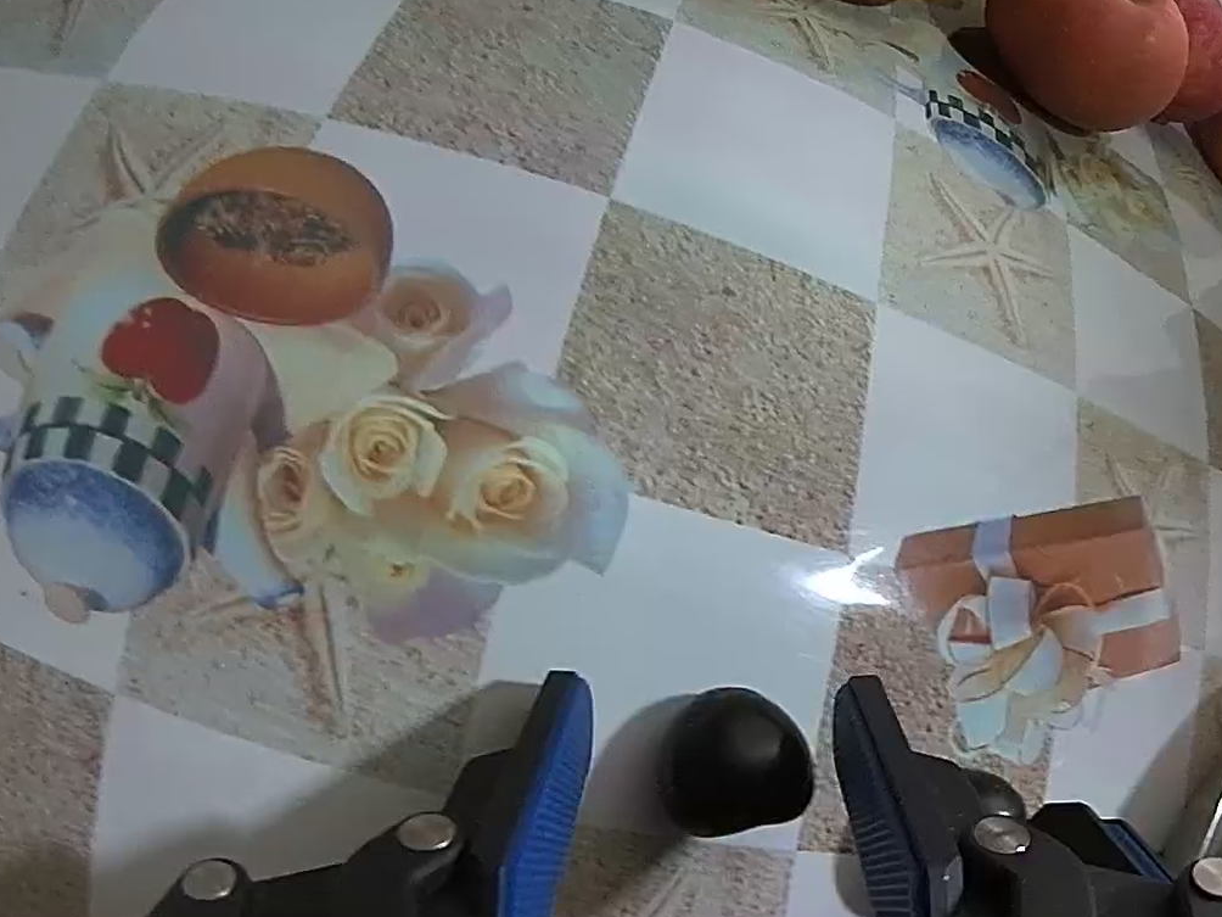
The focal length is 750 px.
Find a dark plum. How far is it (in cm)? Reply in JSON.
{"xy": [735, 756], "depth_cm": 11.5}
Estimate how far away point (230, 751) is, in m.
0.104
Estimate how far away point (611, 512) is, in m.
0.136
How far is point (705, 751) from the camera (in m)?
0.116
